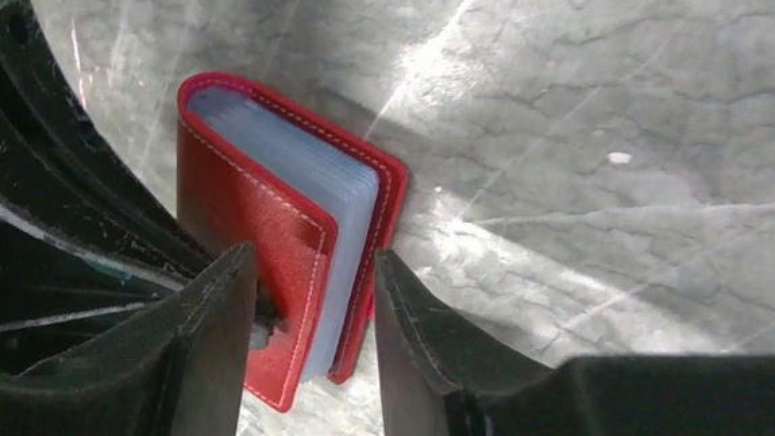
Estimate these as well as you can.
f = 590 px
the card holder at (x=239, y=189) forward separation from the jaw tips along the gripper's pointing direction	28 mm.
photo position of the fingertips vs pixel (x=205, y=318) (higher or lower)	Higher.
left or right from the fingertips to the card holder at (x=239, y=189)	Left.
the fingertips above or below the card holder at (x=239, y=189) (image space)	Below.
